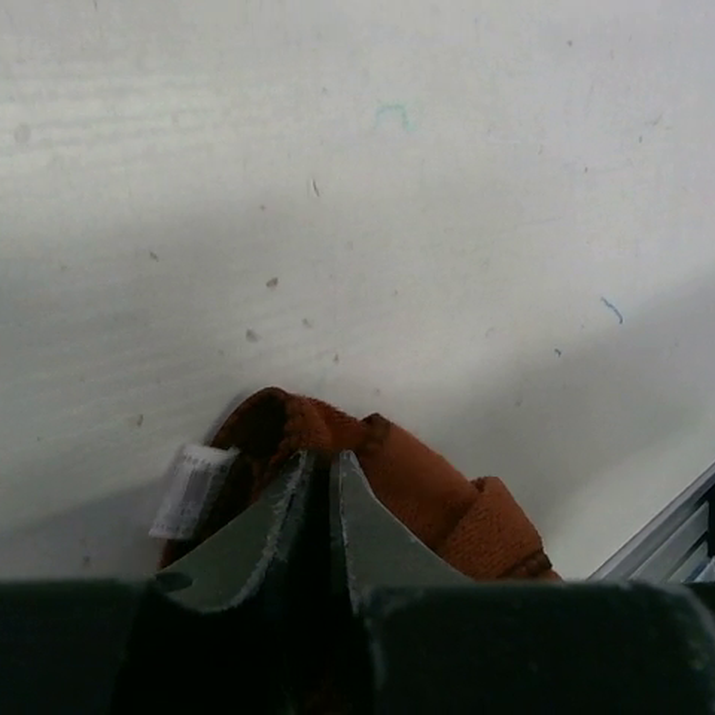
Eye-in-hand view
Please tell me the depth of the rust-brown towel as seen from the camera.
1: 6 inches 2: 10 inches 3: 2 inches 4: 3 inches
1
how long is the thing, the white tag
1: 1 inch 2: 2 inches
1
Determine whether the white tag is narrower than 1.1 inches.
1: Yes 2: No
1
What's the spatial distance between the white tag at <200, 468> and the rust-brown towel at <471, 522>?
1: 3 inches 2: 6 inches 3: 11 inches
1
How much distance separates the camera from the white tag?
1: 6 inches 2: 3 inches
1
